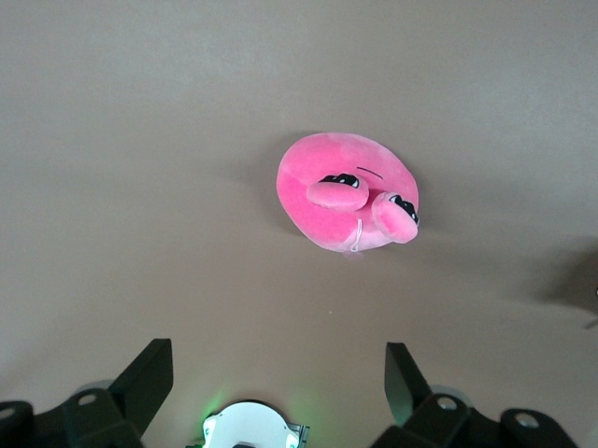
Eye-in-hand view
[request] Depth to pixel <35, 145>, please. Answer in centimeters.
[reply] Measured from the camera, pixel <35, 145> is 55.9 cm away.
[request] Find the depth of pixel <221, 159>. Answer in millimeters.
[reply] The range from the camera to pixel <221, 159> is 546 mm.
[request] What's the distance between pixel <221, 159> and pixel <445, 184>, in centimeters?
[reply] Pixel <221, 159> and pixel <445, 184> are 33.6 cm apart.
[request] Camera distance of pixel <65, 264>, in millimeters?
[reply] Pixel <65, 264> has a depth from the camera of 623 mm.
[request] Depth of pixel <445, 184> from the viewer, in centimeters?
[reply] The distance from the camera to pixel <445, 184> is 53.6 cm.
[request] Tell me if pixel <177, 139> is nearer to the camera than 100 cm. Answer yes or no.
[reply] yes
